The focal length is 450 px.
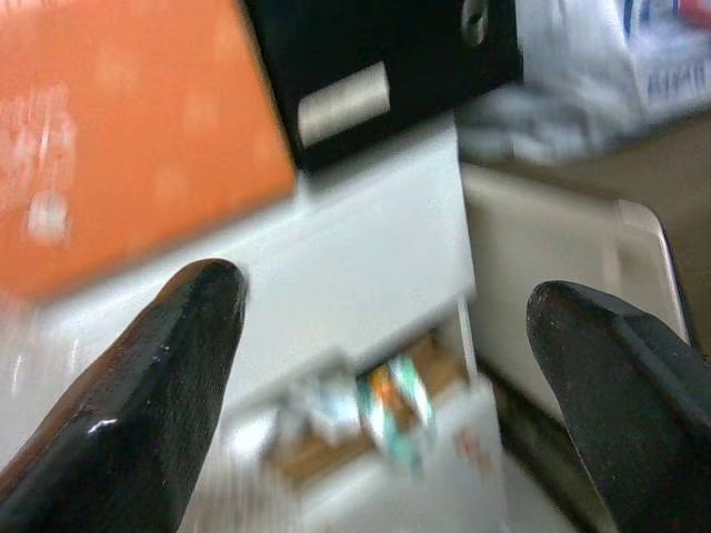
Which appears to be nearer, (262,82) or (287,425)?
(262,82)

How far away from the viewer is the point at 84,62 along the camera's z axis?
22.9 centimetres

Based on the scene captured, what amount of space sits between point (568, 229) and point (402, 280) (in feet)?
0.470

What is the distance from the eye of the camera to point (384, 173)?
1.130 ft

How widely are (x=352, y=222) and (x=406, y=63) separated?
0.387 feet

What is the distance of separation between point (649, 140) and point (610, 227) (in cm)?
15.9

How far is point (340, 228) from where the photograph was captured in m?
0.346

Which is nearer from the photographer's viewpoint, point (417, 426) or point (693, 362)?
point (693, 362)

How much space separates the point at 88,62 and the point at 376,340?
291 mm

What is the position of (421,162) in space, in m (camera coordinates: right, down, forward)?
(0.050, -0.083, 0.357)

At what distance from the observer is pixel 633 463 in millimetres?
68

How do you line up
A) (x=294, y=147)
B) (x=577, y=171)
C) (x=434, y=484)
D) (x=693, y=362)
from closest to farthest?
(x=693, y=362)
(x=294, y=147)
(x=577, y=171)
(x=434, y=484)

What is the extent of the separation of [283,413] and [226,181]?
0.716 feet

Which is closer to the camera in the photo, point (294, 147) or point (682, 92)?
point (294, 147)

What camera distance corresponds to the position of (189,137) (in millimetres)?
263

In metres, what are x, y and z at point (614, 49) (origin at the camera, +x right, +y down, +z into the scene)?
(0.195, -0.166, 0.343)

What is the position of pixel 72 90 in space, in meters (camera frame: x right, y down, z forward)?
(-0.145, -0.091, 0.231)

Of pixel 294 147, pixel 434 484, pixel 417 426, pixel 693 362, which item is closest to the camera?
pixel 693 362

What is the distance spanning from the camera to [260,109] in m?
0.275

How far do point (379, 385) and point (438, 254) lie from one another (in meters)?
0.147

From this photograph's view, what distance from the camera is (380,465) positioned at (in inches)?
18.16

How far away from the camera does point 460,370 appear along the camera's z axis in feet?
1.599

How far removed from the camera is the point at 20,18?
0.214m
